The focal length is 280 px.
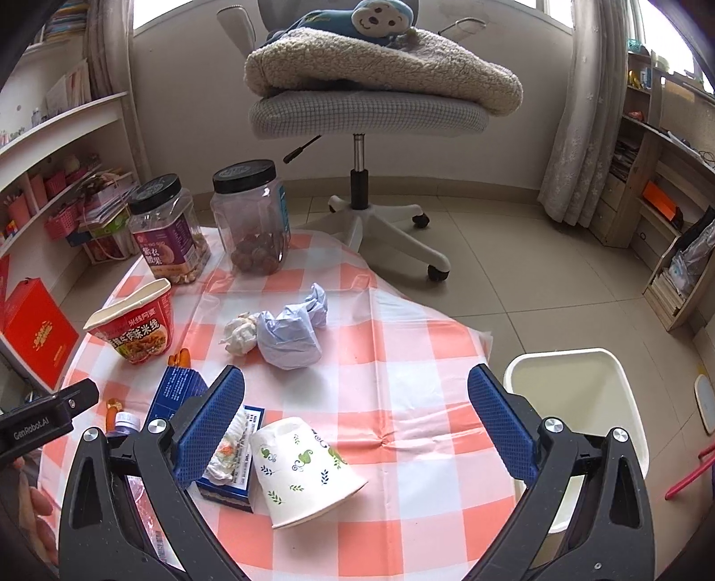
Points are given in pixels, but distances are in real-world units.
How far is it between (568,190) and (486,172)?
427 mm

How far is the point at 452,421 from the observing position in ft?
0.801

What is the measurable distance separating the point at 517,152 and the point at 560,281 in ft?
2.350

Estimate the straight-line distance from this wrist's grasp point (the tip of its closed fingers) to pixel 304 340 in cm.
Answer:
13.2

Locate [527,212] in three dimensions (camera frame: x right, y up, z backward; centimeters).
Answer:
(86.2, 40.5, -116.9)

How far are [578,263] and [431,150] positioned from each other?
0.826 metres

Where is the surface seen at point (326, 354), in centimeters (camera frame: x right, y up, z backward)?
(-3.6, -7.1, -31.0)

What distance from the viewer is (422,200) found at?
1.204 meters

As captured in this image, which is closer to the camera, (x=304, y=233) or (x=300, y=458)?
(x=300, y=458)

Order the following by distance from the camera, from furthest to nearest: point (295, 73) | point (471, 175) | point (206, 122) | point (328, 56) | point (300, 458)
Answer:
point (471, 175), point (206, 122), point (295, 73), point (328, 56), point (300, 458)

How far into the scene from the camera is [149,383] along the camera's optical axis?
262 mm

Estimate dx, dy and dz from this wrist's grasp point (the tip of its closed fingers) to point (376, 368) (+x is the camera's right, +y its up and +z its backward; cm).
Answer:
(1.9, -4.5, -16.0)

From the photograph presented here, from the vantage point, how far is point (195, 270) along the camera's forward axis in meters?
0.403

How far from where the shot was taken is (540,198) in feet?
3.702

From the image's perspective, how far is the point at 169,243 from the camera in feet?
1.112

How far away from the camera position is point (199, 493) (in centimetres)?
18.1

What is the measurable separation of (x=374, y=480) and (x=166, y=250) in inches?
16.27

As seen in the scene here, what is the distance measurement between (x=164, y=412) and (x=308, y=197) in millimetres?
1181

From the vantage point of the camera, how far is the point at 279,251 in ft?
1.348

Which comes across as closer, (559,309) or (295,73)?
(295,73)

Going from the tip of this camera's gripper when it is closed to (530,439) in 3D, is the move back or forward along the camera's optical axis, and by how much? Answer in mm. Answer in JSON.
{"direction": "back", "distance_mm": 68}

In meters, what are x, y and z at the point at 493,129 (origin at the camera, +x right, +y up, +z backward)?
(0.638, 0.763, -1.012)

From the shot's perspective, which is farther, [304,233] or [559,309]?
[559,309]

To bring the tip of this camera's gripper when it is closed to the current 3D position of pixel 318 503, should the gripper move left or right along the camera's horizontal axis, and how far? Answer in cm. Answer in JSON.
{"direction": "left", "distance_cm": 2.9}

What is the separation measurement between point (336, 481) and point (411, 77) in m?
0.544

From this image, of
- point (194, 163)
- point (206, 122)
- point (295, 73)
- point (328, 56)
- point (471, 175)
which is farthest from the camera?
point (471, 175)

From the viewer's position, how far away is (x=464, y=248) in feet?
3.027
